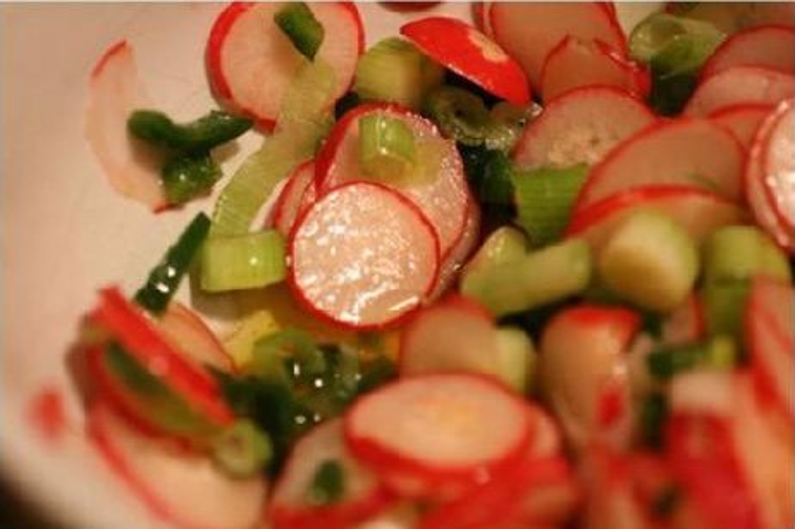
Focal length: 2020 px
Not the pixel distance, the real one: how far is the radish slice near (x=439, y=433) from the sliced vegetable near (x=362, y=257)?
0.06 metres.

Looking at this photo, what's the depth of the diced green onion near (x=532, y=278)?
0.32 metres.

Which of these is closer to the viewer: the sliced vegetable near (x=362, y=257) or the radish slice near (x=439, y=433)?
The radish slice.

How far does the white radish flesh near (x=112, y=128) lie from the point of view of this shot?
0.35 metres.

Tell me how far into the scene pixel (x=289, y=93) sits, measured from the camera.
0.37 metres.

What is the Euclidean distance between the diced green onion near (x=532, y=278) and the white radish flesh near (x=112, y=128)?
0.08 metres.

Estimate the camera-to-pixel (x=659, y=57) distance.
0.37 metres.

